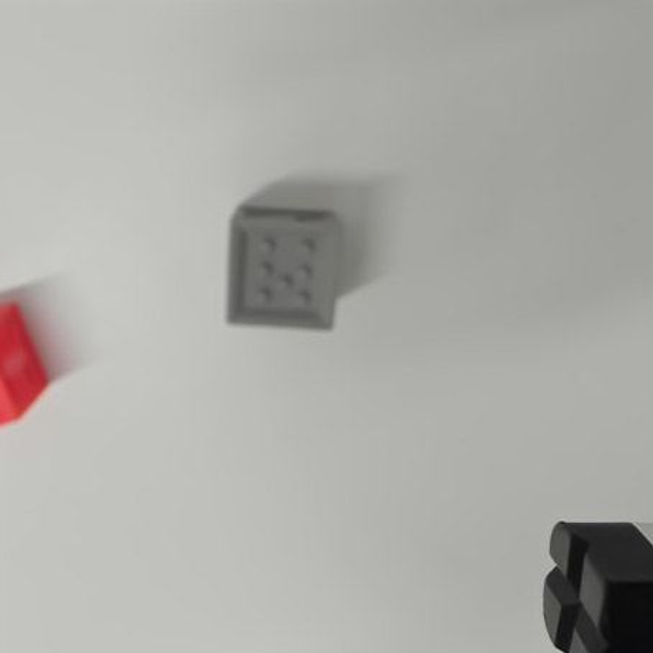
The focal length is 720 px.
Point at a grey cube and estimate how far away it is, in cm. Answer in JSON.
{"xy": [285, 251], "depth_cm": 35.8}
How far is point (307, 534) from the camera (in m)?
0.460
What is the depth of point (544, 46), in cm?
37.6
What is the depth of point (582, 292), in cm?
41.3
